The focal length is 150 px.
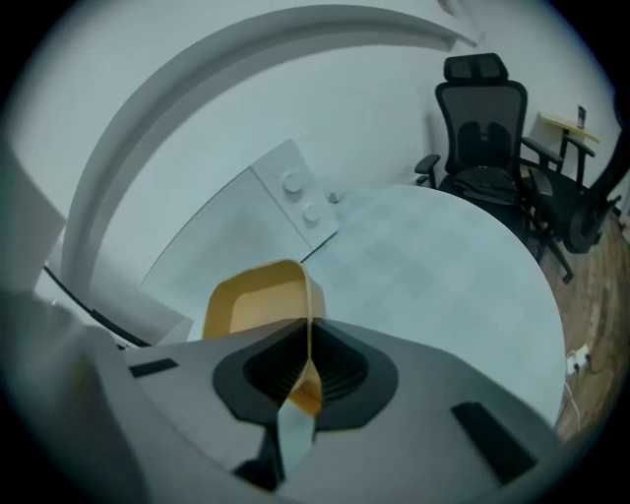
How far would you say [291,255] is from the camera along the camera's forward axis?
35.4 centimetres

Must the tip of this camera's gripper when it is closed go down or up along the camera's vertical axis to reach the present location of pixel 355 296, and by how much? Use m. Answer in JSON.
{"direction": "down", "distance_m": 0.035}

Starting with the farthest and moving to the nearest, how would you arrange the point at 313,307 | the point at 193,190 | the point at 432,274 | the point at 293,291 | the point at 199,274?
the point at 193,190, the point at 199,274, the point at 432,274, the point at 293,291, the point at 313,307

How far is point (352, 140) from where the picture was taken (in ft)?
1.981

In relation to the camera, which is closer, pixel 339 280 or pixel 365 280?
pixel 365 280

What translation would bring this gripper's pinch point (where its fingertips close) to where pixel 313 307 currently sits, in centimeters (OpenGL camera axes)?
(0.6, 0.4, -1.1)

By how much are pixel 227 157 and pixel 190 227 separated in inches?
16.37

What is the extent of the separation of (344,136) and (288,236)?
58.4 cm

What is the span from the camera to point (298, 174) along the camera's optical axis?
10.73 inches

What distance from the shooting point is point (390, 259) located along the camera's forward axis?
0.892 ft

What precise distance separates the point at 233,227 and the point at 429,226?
398 mm

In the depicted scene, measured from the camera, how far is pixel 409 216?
0.314 meters

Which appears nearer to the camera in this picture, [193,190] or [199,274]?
[199,274]

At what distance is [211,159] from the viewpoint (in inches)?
17.86

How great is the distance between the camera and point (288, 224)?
0.315 meters

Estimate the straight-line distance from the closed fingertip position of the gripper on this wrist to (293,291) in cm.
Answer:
5.5

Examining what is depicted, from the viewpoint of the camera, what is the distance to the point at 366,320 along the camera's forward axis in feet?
0.729

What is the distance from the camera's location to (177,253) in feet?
0.744

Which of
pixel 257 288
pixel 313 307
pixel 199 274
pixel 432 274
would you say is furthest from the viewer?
pixel 199 274

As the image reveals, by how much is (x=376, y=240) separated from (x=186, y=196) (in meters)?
0.705

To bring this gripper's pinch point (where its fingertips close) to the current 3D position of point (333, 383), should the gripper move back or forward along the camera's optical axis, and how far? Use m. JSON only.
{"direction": "back", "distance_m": 0.031}

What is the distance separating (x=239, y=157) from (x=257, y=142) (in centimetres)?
9.2

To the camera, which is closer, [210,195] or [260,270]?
[260,270]

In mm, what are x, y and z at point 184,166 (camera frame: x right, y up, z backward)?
(-502, 316, -422)

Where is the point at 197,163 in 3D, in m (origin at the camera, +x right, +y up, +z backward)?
(-0.450, 0.327, -0.439)

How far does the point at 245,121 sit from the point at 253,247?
51.2 cm

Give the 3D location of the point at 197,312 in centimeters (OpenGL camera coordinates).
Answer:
(-29.0, -15.9, -29.7)
